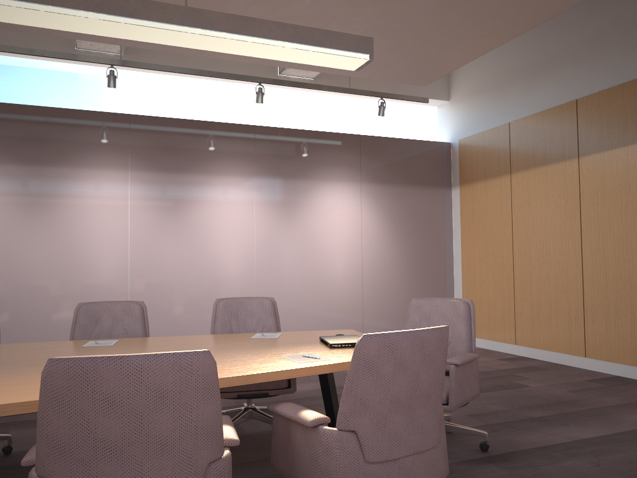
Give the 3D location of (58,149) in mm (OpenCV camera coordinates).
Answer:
(-2985, -1031, 6325)

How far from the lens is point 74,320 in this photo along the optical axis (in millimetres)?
3870

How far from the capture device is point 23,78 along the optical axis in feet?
21.4

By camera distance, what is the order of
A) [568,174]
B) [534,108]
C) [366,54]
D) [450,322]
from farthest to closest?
1. [534,108]
2. [568,174]
3. [450,322]
4. [366,54]

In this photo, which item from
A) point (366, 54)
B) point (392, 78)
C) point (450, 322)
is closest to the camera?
point (366, 54)

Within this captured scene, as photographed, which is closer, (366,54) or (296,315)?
(366,54)

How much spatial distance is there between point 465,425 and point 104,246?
4505 millimetres

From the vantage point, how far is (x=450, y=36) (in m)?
4.63

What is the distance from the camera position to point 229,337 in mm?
3472

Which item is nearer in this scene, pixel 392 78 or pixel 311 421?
pixel 311 421

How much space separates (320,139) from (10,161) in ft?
12.4

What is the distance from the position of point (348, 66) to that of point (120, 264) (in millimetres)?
4270

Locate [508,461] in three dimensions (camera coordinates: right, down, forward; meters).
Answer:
(1.14, 1.34, 3.32)

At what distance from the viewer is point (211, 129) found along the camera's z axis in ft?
23.0

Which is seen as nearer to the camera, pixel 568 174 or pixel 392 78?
pixel 392 78

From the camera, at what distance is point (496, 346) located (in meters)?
7.49

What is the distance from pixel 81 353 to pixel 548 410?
3.56m

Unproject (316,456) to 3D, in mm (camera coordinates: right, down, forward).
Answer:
(-6, 812, 2061)

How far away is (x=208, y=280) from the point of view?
6918 mm

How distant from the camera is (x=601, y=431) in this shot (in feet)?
12.7

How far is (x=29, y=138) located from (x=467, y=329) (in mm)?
5250

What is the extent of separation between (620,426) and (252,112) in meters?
5.66

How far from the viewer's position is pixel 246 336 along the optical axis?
3.49m
